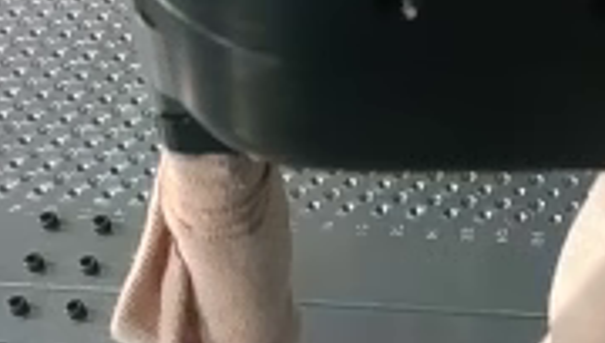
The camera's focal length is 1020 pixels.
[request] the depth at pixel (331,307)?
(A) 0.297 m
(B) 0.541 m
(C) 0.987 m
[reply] (B)
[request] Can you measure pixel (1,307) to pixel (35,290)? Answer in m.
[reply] 0.019 m
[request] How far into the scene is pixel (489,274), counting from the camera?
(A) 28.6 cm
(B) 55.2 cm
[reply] (B)
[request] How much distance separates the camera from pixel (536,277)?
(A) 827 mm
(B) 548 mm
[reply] (B)
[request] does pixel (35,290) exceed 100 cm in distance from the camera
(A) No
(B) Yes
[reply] (A)
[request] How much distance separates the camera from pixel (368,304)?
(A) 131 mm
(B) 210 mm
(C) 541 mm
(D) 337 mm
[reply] (C)
